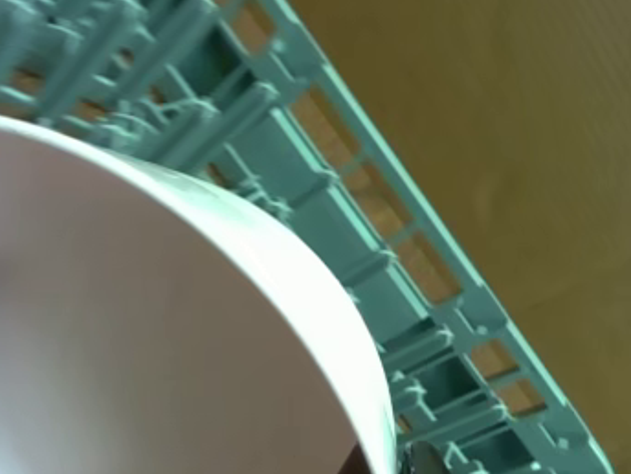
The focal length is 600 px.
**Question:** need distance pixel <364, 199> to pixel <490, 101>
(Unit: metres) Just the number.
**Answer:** 0.16

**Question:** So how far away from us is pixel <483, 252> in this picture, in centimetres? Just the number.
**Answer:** 49

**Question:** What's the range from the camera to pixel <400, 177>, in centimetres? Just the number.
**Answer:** 34

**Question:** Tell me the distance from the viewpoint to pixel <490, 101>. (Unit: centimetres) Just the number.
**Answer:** 45

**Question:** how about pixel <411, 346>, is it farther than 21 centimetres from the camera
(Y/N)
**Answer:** Y.

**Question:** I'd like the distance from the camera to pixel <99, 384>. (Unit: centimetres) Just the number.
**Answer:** 13

